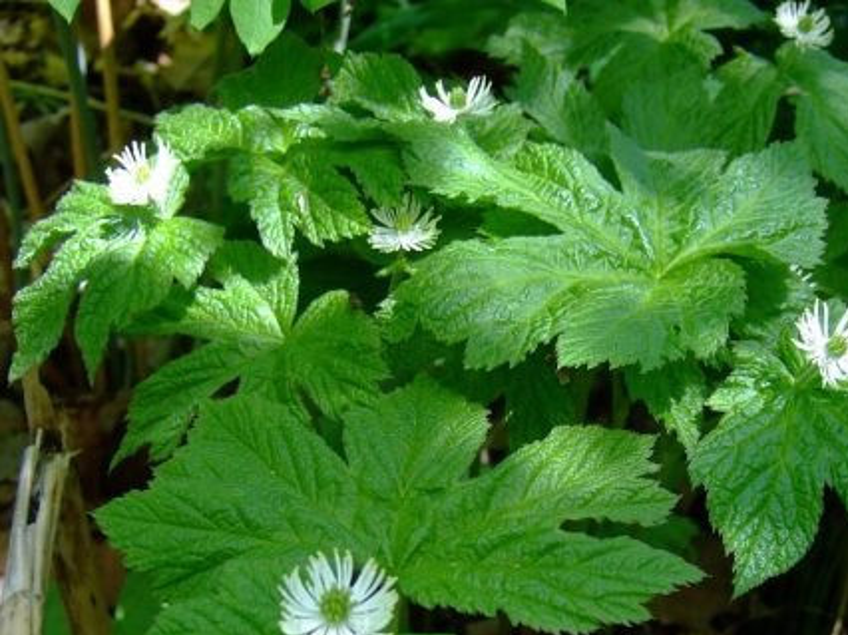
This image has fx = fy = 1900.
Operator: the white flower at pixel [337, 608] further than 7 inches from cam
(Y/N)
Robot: Y.
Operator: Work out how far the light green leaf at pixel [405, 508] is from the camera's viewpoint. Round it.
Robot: 11 inches.
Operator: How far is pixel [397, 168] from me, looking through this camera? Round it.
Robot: 13 inches.
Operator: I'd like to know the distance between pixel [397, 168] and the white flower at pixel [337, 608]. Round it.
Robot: 4 inches.
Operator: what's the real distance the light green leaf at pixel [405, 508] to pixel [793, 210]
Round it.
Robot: 3 inches.
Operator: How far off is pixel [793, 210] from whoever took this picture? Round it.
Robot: 12 inches.
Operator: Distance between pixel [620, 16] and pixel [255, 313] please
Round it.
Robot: 4 inches.
